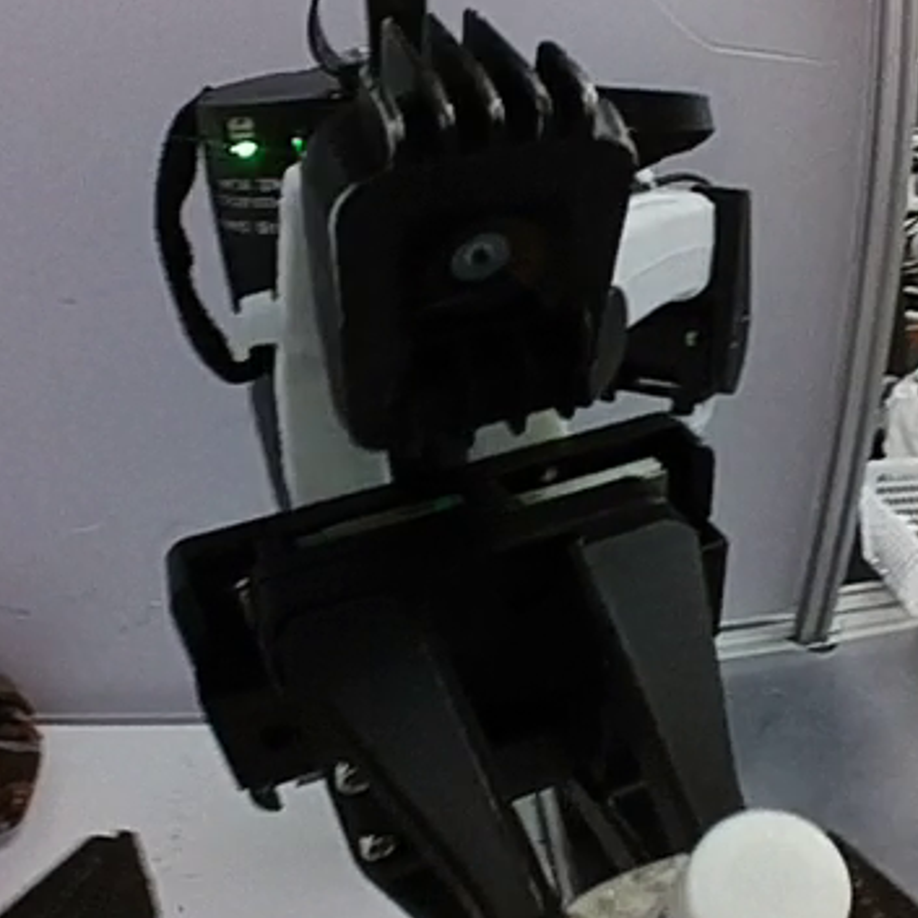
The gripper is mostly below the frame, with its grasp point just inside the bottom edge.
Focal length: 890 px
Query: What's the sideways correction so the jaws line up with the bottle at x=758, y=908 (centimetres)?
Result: right 2.4 centimetres
